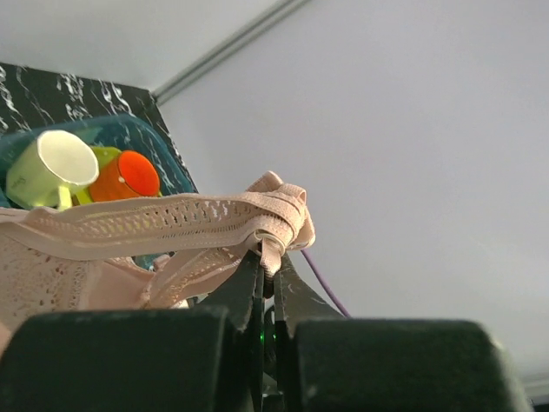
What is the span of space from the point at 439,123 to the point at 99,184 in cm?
68.2

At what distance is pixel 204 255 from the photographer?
15.1 cm

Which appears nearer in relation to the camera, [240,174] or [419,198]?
[419,198]

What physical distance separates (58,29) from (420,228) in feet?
2.630

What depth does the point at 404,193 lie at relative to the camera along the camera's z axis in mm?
780

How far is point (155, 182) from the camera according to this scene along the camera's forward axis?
1.973ft

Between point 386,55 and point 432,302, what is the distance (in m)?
0.583

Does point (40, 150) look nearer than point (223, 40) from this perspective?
Yes

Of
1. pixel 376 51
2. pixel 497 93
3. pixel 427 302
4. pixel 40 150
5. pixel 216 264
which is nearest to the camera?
pixel 216 264

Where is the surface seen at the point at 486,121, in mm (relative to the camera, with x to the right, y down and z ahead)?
(441, -176, 696)

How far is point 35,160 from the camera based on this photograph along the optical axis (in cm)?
42.5

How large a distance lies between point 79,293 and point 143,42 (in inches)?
26.51

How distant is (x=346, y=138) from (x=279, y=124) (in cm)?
17.1

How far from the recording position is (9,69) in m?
0.566

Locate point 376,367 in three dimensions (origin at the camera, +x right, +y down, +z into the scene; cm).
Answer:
(1.1, 1.8, 3.7)

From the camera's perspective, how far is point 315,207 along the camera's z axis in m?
0.858

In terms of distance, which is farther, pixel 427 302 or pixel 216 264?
pixel 427 302

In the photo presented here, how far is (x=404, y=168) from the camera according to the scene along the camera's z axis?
2.526ft

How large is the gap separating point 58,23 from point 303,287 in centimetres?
64.5

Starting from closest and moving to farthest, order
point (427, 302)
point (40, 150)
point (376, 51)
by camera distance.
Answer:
point (40, 150) → point (376, 51) → point (427, 302)

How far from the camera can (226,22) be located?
753 millimetres

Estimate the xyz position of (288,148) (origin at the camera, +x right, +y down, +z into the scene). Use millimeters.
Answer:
(36, -145, 854)

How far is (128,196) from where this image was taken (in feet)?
1.821
